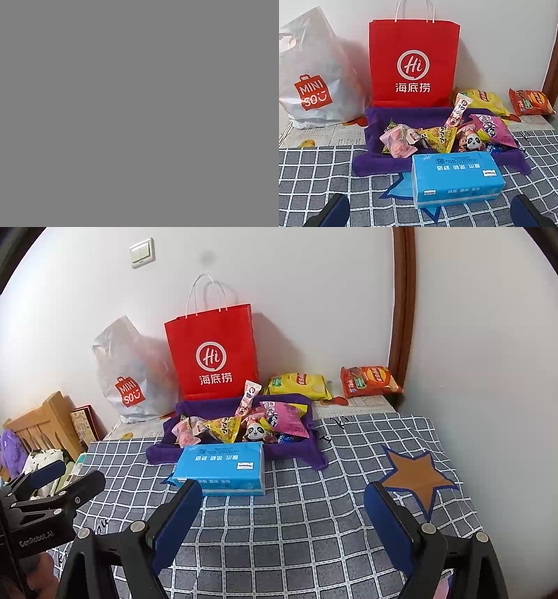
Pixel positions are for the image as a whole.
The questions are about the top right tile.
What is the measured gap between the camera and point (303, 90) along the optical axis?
0.451 meters

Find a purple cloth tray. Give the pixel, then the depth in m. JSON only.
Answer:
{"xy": [375, 163], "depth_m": 0.359}

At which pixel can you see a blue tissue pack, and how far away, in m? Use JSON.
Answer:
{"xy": [455, 178], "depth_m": 0.303}

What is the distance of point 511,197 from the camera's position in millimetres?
330

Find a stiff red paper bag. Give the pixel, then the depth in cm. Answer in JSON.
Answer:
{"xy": [414, 61], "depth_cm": 50.5}

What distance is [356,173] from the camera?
0.361 metres

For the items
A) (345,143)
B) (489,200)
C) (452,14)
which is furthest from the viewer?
(452,14)

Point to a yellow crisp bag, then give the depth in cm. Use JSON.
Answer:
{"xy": [484, 101], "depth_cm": 61.0}

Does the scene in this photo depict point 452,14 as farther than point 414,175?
Yes

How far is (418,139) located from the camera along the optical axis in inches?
16.42

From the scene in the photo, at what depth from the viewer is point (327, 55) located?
415 mm

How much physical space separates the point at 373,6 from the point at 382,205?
20.38 inches

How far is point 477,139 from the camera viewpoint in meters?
0.418

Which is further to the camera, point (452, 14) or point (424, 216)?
point (452, 14)

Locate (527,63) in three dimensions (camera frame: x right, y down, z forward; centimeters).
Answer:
(41.7, -20.6, 66.6)

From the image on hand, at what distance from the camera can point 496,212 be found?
0.302 metres

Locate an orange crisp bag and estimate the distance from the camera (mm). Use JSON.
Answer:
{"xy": [530, 101], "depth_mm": 648}

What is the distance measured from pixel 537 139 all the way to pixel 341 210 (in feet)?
1.853

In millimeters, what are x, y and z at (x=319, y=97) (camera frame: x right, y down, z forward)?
(-257, -46, 467)

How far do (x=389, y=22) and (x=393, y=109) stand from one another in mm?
233

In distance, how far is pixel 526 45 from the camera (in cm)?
62.6

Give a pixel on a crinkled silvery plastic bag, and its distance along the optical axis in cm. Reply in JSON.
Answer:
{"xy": [312, 74], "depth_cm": 42.6}

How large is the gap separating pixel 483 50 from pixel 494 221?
53.6cm
